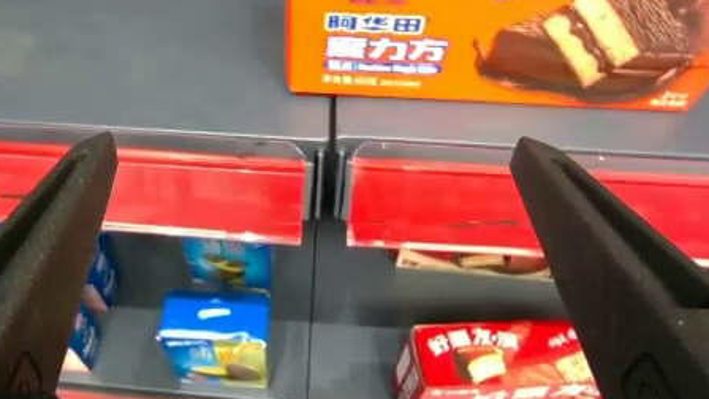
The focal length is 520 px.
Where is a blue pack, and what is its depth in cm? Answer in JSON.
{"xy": [214, 323], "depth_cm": 47.3}
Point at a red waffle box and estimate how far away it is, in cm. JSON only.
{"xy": [481, 371], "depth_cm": 45.9}
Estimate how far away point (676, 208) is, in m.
0.210
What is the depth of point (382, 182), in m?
0.214
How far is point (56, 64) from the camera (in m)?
0.253
